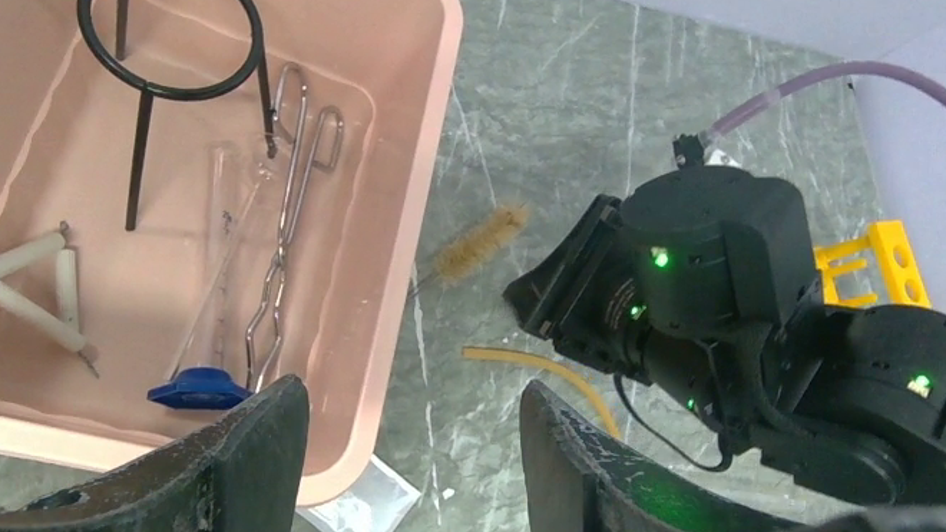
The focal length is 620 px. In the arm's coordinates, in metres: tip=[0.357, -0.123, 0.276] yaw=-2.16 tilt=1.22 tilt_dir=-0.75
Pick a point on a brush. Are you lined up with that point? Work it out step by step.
Brush: at (463, 257)
Where the gripper would land if it went straight down: (257, 456)
Offset right in the image ≈ 0.140 m
Offset up in the image ≈ 0.154 m
Image right, in the arm's axes = (cos(yaw), sin(yaw)) = (cos(-2.16), sin(-2.16)) = (-0.556, -0.831)
Image up, in the arm's axes = (-sin(yaw), cos(yaw)) = (0.831, -0.556)
Move = offset right * image right + offset up * image up = 0.140 * (-0.556, -0.831) + 0.154 * (0.831, -0.556) = (0.050, -0.202) m
New position = tip + move = (0.357, -0.123) + (0.050, -0.202) = (0.407, -0.325) m
Distance to move = sqrt(0.050^2 + (-0.202)^2) = 0.208 m
Lined up (within 0.02 m)? 0.208 >= 0.02, so no
